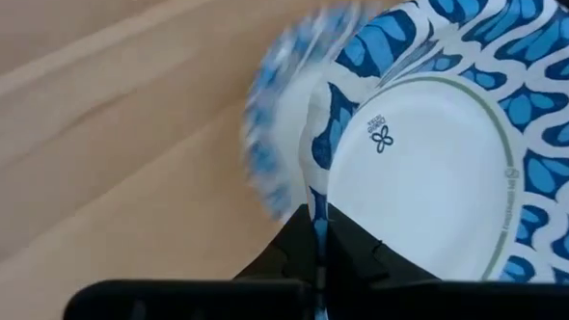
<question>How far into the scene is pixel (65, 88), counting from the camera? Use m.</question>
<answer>0.209 meters</answer>
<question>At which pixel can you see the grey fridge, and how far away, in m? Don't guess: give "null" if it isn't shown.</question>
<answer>null</answer>
